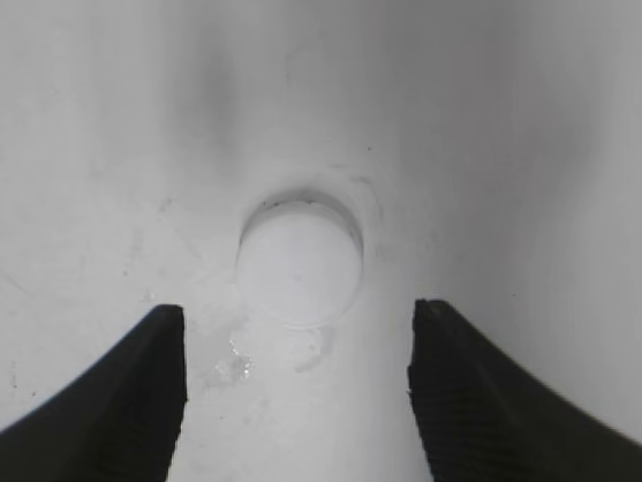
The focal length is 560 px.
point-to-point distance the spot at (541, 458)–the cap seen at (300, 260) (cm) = 10.4
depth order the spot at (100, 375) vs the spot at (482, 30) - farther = spot at (482, 30)
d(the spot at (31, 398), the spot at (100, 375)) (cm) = 13.3
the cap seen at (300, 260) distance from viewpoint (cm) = 16.6
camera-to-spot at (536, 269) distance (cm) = 17.6
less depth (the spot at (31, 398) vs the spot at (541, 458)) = spot at (541, 458)
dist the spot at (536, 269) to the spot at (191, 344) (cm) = 11.3
